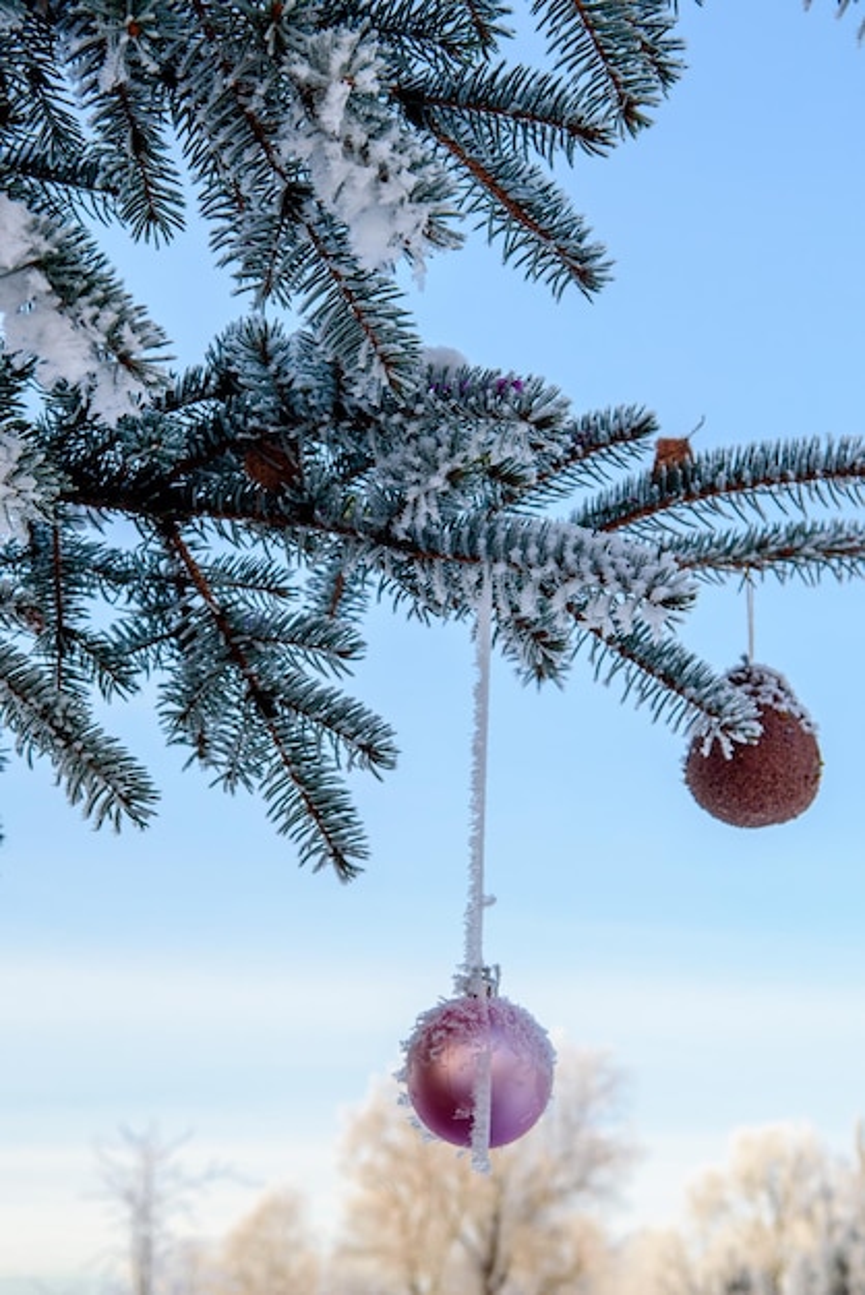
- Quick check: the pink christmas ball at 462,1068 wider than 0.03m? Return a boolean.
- true
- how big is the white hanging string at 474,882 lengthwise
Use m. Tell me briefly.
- Roughly 0.239m.
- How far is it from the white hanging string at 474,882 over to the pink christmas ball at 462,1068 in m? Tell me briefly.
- It's about 0.072m.
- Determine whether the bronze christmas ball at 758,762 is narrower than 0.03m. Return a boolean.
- false
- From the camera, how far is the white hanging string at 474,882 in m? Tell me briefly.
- I'd say 0.765m.
